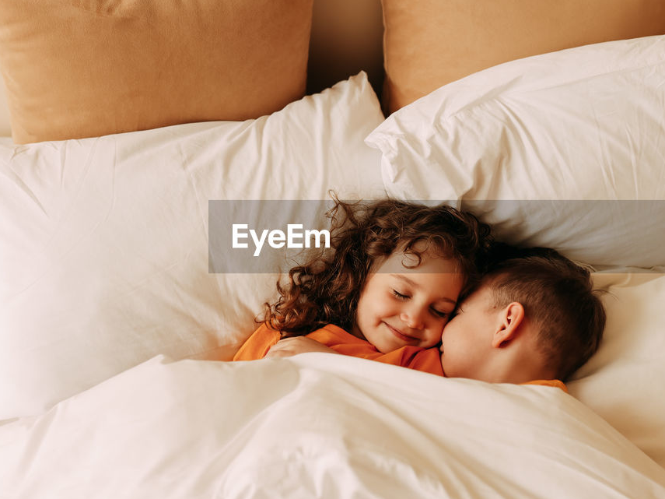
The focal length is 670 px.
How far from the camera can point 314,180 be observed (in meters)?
1.08

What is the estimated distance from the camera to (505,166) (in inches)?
41.5

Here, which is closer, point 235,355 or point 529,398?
point 529,398

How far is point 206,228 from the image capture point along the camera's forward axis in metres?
1.04

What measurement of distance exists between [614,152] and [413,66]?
15.3 inches

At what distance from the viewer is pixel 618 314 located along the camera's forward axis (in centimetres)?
105

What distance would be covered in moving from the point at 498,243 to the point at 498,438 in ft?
1.40

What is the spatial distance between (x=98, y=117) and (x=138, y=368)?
467 millimetres

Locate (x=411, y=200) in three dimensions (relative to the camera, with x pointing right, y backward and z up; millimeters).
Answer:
(126, -1067, 78)

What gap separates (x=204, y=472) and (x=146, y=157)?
1.73ft

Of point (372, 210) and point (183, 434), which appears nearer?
point (183, 434)

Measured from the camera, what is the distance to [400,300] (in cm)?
106

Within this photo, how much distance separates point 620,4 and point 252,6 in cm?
63

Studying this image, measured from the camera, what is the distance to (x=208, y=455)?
2.50 feet

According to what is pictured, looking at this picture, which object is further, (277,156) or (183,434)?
(277,156)

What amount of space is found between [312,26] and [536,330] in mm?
754

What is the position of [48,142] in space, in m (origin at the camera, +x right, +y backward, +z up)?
(-0.46, -1.10, 0.17)

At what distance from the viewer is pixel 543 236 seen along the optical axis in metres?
1.11

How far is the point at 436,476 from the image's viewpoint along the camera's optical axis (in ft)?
2.43

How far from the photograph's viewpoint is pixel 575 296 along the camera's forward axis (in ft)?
3.33

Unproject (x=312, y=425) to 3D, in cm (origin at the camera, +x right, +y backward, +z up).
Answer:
(-2, -76, -20)
